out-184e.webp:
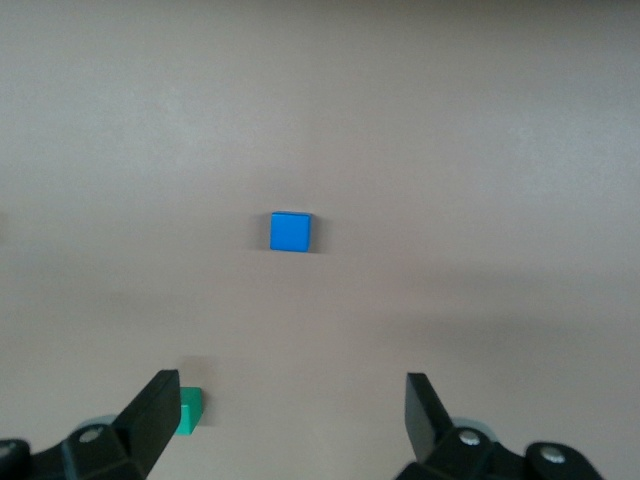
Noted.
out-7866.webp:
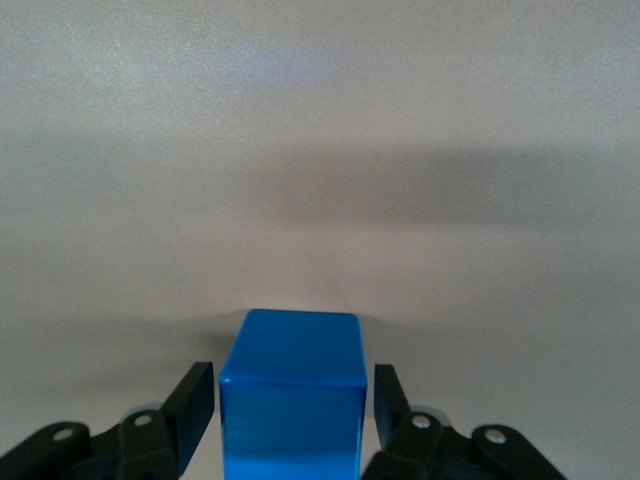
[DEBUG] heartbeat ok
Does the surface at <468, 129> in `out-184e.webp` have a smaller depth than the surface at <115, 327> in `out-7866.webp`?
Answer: No
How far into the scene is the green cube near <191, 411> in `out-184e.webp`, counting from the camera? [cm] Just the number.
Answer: 56.5
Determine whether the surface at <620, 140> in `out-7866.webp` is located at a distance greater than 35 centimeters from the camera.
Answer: No
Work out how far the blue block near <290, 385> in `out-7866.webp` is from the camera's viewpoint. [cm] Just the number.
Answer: 13.3
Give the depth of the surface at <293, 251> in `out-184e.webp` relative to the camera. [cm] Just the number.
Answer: 52.4
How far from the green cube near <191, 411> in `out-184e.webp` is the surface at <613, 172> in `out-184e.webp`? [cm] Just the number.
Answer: 69.5
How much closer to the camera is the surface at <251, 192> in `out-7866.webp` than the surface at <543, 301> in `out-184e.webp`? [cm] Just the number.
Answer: 41.1
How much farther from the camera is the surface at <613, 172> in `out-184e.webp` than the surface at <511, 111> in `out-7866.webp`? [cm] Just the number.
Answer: 38.8
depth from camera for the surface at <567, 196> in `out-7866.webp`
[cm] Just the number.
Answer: 16.1
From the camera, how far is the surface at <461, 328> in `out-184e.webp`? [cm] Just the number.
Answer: 58.1
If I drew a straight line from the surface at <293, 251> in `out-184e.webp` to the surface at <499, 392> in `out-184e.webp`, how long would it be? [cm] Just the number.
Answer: 39.0
